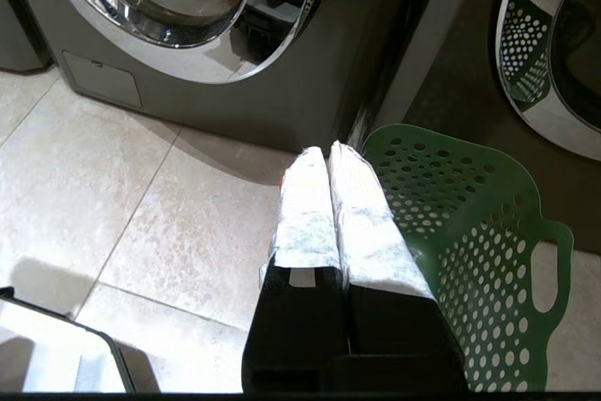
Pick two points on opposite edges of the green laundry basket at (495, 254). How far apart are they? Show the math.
Actual span ≈ 34.0 cm
Edge pixels: (439, 133), (547, 367)
Span in the image = √((547 - 439)² + (367 - 133)²) = 258 px
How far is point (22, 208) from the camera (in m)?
0.796
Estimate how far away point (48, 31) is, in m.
0.791
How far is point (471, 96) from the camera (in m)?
0.653
